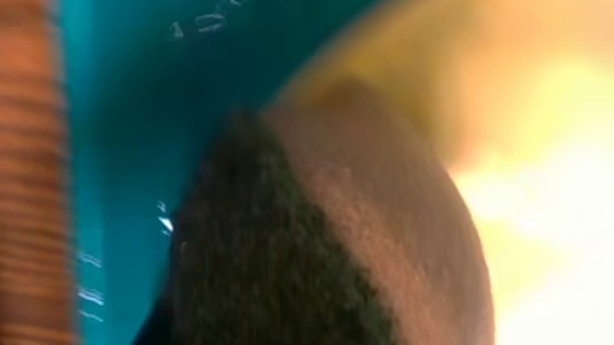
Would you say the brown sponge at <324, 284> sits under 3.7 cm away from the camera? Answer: no
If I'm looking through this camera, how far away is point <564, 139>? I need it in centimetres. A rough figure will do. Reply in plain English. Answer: Roughly 10 cm from the viewpoint.
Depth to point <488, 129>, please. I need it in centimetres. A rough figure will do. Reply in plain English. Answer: About 10 cm from the camera.
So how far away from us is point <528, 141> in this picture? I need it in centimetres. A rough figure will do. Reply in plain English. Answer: 10 cm, roughly.
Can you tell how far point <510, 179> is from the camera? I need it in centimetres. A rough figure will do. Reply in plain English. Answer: It's about 10 cm away.
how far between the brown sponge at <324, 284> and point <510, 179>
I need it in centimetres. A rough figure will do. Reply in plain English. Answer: roughly 4 cm
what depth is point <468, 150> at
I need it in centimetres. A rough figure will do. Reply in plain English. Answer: Maybe 10 cm.
